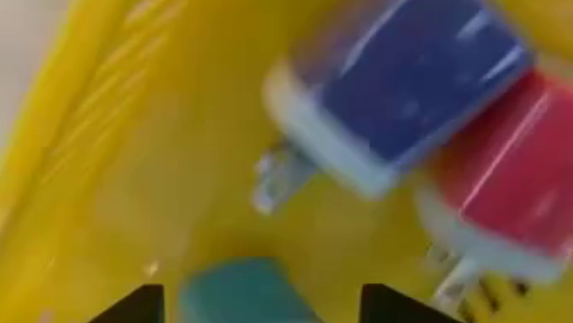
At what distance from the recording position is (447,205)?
102mm

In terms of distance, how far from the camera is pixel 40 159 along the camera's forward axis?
66mm

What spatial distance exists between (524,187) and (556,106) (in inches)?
0.54

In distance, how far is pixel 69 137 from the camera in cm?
7.5

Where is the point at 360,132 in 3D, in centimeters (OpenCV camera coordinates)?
(1.1, -0.4, 8.6)

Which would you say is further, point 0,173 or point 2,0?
point 2,0

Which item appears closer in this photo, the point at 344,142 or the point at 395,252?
the point at 344,142

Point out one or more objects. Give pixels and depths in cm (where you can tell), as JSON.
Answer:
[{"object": "yellow bin", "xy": [88, 125]}, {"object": "red block", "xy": [548, 164], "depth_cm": 9.6}, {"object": "blue block", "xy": [402, 64], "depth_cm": 8.3}]

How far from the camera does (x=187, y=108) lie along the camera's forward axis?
0.390 ft

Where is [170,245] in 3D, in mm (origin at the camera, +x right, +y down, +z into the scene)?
(-30, 21, 136)

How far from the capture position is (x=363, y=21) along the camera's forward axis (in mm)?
82

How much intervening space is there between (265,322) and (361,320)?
0.067ft

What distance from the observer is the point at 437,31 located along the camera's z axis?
3.24 inches

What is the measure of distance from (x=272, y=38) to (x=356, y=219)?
4.7cm

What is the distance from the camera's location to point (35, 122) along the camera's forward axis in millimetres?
64

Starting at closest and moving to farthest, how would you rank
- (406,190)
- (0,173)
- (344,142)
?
(0,173)
(344,142)
(406,190)

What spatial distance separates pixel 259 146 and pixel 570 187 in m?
0.059

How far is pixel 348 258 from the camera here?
13.9 cm
